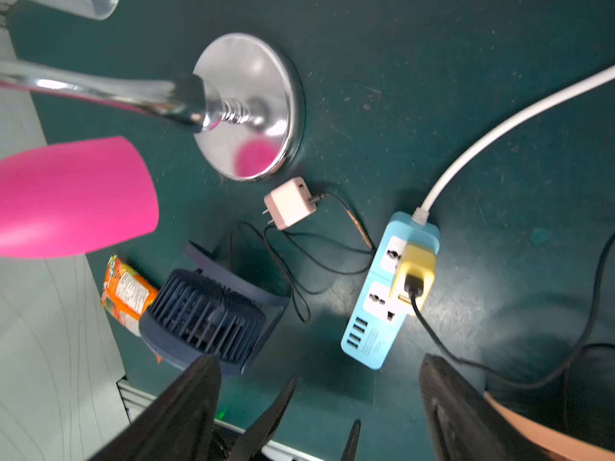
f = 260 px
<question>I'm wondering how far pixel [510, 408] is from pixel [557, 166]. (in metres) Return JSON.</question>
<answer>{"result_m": 0.226}</answer>
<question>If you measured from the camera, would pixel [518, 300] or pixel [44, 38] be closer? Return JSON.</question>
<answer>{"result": "pixel [518, 300]"}</answer>
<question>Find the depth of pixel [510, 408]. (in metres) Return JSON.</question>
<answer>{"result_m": 0.265}</answer>
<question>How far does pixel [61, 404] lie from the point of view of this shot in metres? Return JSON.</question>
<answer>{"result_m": 0.516}</answer>
